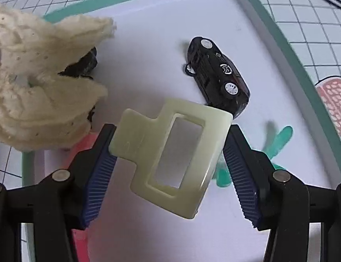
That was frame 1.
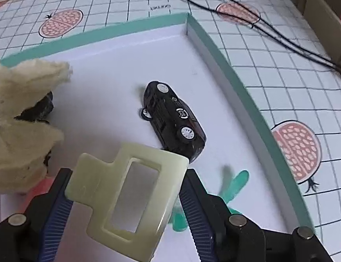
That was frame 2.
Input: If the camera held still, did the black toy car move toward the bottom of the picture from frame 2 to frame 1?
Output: no
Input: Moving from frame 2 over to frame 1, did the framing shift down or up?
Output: down
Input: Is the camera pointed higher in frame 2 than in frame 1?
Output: yes
